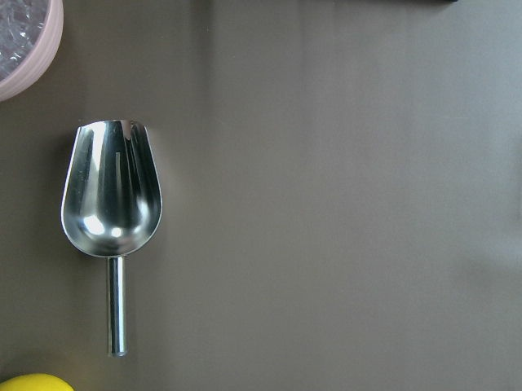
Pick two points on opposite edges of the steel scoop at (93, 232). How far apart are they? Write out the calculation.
Physical span ≈ 8.1 cm
Edges: (62, 226), (145, 243)
Span in the image = √((145 − 62)² + (243 − 226)²) = 85 px
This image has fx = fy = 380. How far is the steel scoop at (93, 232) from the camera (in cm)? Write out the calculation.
Depth = focal length × physical span / span in the image = 380 × 8.1 / 85 = 36.2 cm
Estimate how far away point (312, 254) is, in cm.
43.9
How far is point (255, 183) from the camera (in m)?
0.431
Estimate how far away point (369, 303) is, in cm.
44.6
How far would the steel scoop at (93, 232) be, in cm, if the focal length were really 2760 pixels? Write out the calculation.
Depth = focal length × physical span / span in the image = 2760 × 8.1 / 85 = 263.0 cm
